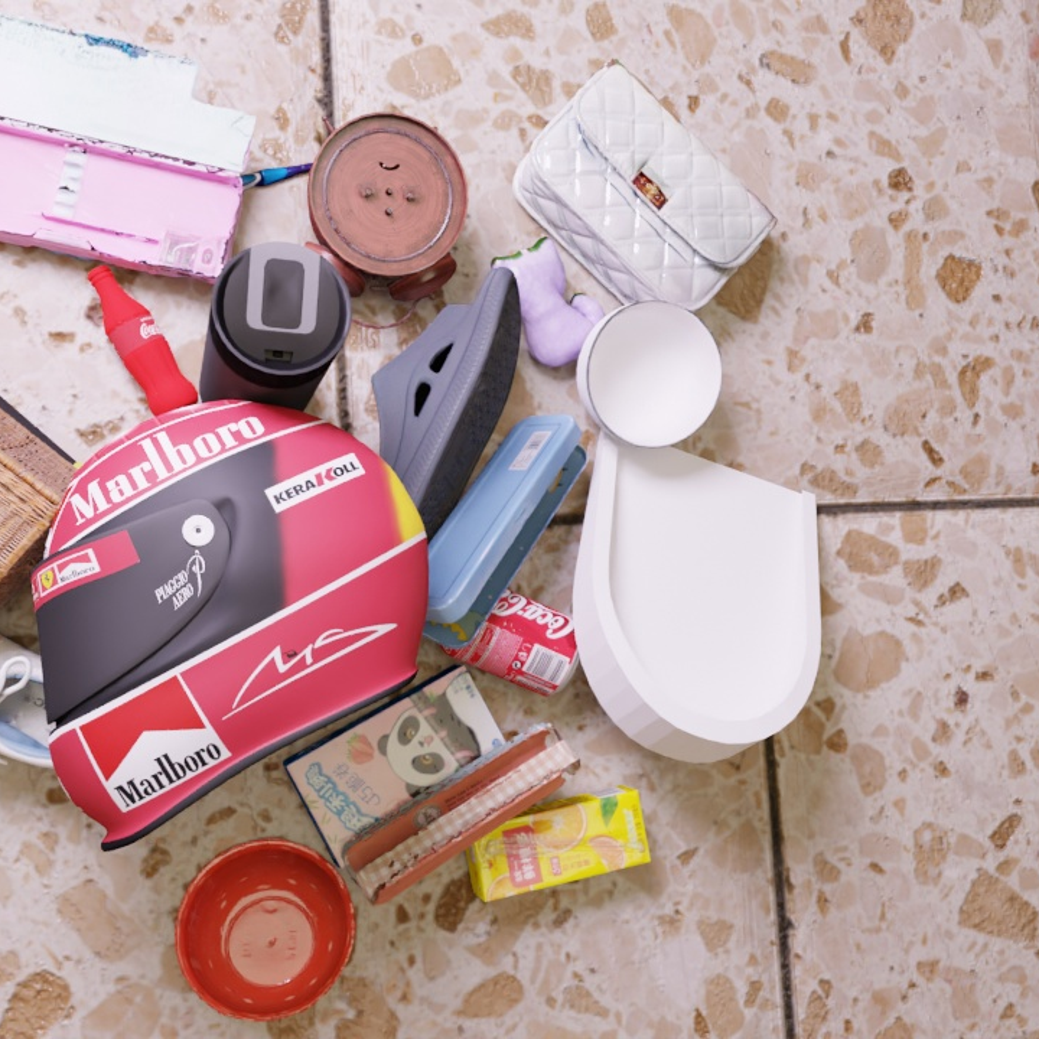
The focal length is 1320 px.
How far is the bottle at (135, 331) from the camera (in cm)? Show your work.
Endpoints: (95, 267), (179, 408)
Real span ~ 12.0 cm
Span in pixels = sqrt((179 - 95)**2 + (408 - 267)**2) = 164 px
Depth = focal length * real span / span in pixels = 1320 * 12.0 / 164 = 96.6 cm
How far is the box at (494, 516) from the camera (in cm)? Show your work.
Endpoints: (566, 415), (427, 637)
Real span ~ 19.6 cm
Span in pixels = sqrt((566 - 427)**2 + (637 - 415)**2) = 262 px
Depth = focal length * real span / span in pixels = 1320 * 19.6 / 262 = 98.7 cm
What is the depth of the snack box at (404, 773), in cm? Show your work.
Endpoints: (310, 818), (492, 714)
Real span ~ 15.6 cm
Span in pixels = sqrt((492 - 310)**2 + (818 - 714)**2) = 210 px
Depth = focal length * real span / span in pixels = 1320 * 15.6 / 210 = 98.1 cm
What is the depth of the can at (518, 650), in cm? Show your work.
Endpoints: (443, 646), (556, 692)
Real span ~ 9.2 cm
Span in pixels = sqrt((556 - 443)**2 + (692 - 646)**2) = 122 px
Depth = focal length * real span / span in pixels = 1320 * 9.2 / 122 = 99.5 cm
